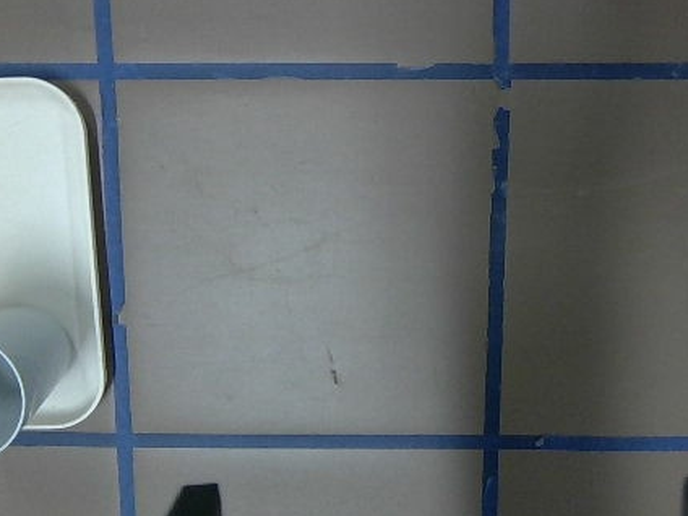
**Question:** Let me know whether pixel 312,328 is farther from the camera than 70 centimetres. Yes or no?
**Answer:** No

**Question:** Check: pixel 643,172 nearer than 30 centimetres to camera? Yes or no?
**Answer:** No

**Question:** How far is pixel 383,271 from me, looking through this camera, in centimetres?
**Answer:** 47.9 centimetres

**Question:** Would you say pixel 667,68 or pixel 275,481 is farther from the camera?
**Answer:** Pixel 275,481

